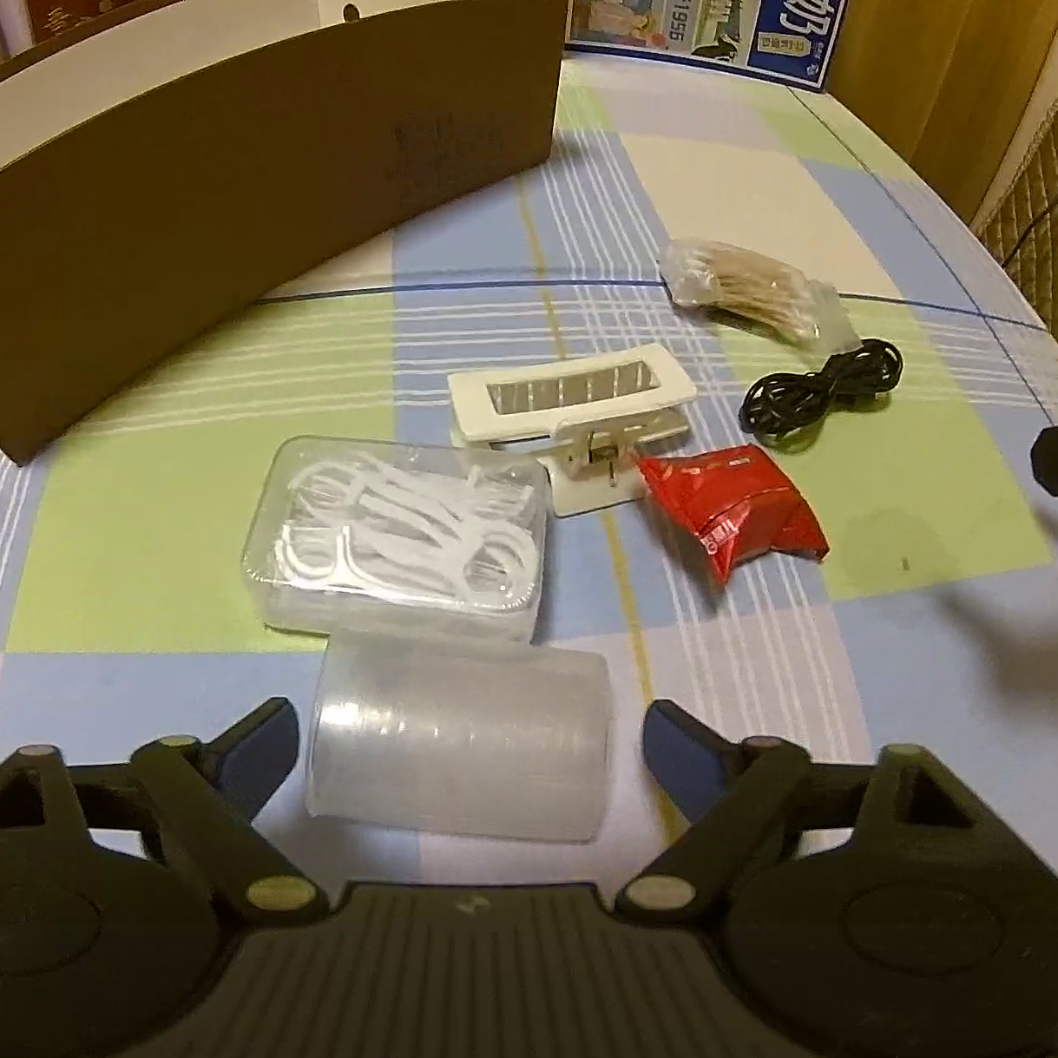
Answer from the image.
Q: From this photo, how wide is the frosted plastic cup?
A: roughly 4.8 cm
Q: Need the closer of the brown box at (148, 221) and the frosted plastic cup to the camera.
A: the frosted plastic cup
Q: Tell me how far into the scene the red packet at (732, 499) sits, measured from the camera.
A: roughly 18.7 cm
